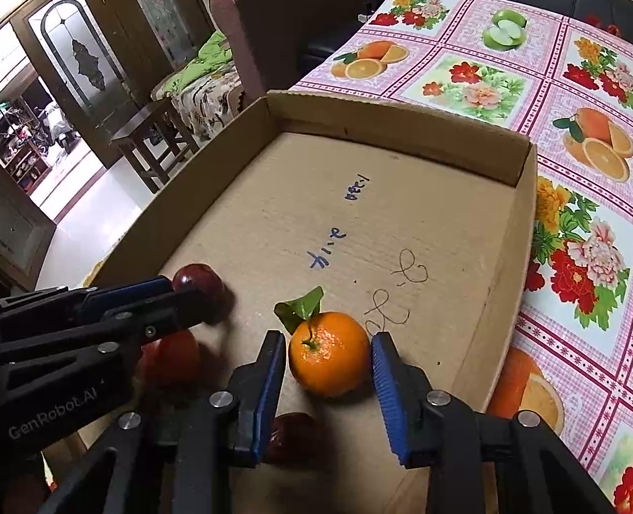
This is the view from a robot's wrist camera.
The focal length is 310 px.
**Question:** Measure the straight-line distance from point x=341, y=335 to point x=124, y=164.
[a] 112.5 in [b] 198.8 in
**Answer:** [a] 112.5 in

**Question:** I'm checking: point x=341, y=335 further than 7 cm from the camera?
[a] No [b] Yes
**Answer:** [b] Yes

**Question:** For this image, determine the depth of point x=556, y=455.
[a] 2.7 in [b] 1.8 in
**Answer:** [b] 1.8 in

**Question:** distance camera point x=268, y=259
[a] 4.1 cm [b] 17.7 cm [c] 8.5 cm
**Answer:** [b] 17.7 cm

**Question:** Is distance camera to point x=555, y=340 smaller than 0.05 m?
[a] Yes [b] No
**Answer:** [b] No

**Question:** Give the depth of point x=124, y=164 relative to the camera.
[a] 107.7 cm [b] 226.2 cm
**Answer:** [b] 226.2 cm

